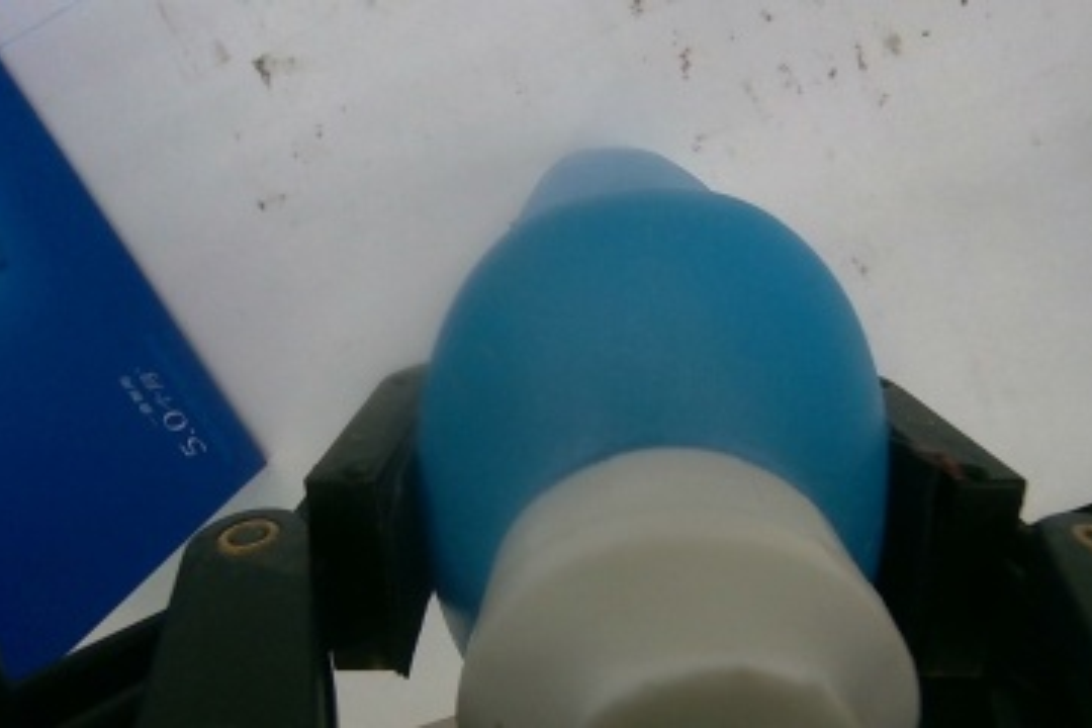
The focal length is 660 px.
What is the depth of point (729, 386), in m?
0.073
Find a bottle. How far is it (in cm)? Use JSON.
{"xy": [653, 432], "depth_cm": 7.0}
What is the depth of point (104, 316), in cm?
19.6
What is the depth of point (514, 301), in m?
0.078
